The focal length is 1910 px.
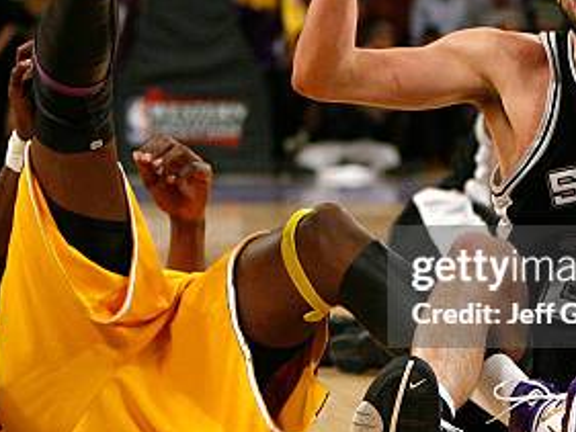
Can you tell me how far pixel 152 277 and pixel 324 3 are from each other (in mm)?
878

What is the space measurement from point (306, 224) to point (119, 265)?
512 millimetres

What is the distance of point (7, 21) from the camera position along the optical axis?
14.4 meters

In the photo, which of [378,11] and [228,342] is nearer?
[228,342]

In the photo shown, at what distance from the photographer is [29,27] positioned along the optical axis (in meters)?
14.6

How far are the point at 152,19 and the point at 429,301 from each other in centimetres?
1010

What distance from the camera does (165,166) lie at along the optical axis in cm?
514

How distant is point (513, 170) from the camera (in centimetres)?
479

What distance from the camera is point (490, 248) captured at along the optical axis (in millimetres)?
4448

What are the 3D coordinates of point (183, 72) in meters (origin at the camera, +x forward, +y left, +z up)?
(14.31, 0.79, 1.08)

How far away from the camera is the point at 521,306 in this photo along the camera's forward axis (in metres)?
4.60

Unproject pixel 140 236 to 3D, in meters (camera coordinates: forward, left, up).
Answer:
(4.82, 0.37, -0.05)

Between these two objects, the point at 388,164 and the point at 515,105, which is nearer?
the point at 515,105

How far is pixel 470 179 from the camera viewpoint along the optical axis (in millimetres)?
7357

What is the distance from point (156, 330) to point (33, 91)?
688mm

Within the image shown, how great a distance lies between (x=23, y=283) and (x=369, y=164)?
10.2m

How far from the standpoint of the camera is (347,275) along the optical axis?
453 centimetres

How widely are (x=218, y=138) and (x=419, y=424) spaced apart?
10.6 metres

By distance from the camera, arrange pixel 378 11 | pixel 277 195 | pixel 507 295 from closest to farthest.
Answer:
pixel 507 295
pixel 277 195
pixel 378 11

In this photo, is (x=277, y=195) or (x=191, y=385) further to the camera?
(x=277, y=195)

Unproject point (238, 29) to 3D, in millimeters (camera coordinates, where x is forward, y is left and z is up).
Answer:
(14420, 373, 1413)

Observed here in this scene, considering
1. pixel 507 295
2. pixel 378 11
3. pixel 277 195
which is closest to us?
pixel 507 295

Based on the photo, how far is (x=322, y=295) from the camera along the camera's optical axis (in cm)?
461
